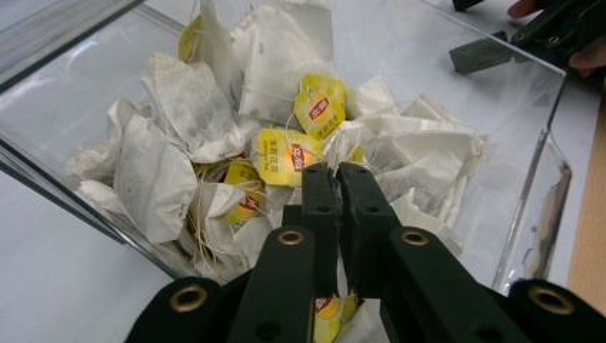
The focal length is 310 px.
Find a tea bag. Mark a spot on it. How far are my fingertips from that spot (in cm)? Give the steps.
Where the fingertips would meet: pixel (329, 192), depth ≈ 11.4 cm
Tea bag: pixel (155, 180), depth ≈ 12.5 cm
Ahead = object depth − fingertip depth = 12.5 − 11.4 = 1.1 cm
Right of the fingertips ≈ -6.9 cm
Down from the fingertips ≈ -0.4 cm
Total distance = √(ahead² + right² + down²) = √(1.1² + (-6.9)² + (-0.4)²) = 7.0 cm
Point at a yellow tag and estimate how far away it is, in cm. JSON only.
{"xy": [319, 110], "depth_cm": 16.4}
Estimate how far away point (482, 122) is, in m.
0.239
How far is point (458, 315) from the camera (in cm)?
5.0
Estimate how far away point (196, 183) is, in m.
0.118
